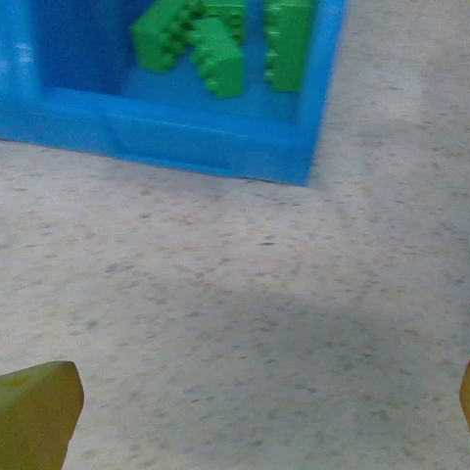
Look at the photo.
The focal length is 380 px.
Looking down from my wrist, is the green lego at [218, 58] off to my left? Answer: yes
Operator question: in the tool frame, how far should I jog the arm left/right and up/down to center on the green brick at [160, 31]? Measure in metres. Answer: left 0.074 metres, up 0.084 metres
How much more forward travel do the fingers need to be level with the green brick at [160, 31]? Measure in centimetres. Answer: 22.8 centimetres
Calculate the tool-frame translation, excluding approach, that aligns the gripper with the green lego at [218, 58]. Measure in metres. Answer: left 0.033 metres, up 0.068 metres
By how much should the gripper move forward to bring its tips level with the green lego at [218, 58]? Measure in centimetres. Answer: 20.9 centimetres
